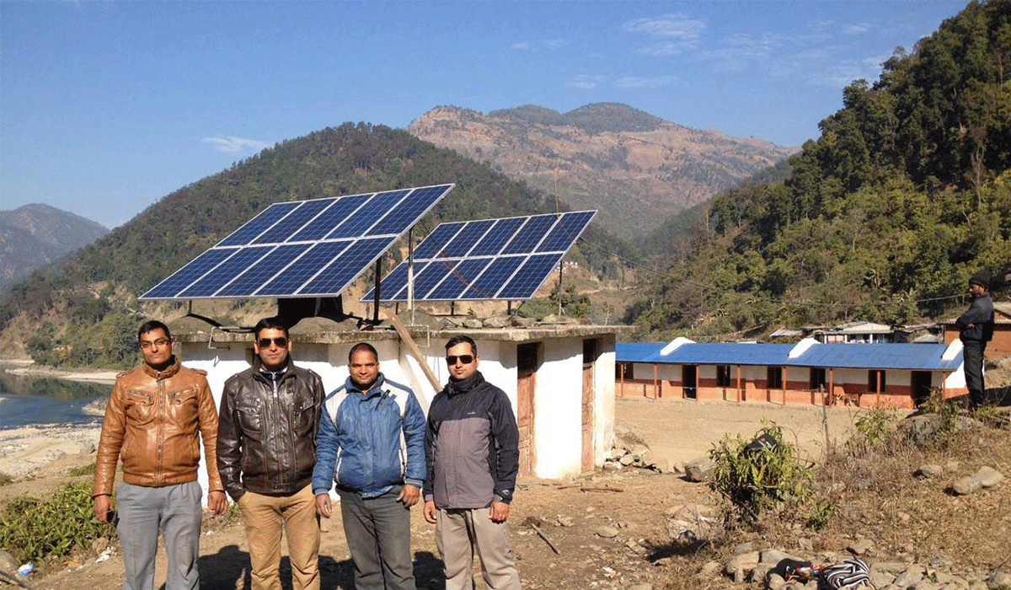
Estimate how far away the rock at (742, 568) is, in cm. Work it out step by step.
Endpoints: (758, 552), (733, 578)
Actual size ≈ 26.9 cm
Size in the image = sqrt((758 - 733)^2 + (578 - 552)^2) = 36 px
Focal length ≈ 850 px
Distance from the camera = focal length * actual size / size in the image = 850 * 26.9 / 36 = 635.1 cm
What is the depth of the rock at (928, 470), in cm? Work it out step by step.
Endpoints: (914, 472), (943, 470)
Actual size ≈ 26.4 cm
Size in the image = sqrt((943 - 914)^2 + (472 - 470)^2) = 29 px
Distance from the camera = focal length * actual size / size in the image = 850 * 26.4 / 29 = 773.8 cm
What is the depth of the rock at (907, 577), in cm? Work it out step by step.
Endpoints: (898, 586), (922, 567)
Actual size ≈ 19.9 cm
Size in the image = sqrt((922 - 898)^2 + (586 - 567)^2) = 31 px
Distance from the camera = focal length * actual size / size in the image = 850 * 19.9 / 31 = 545.6 cm
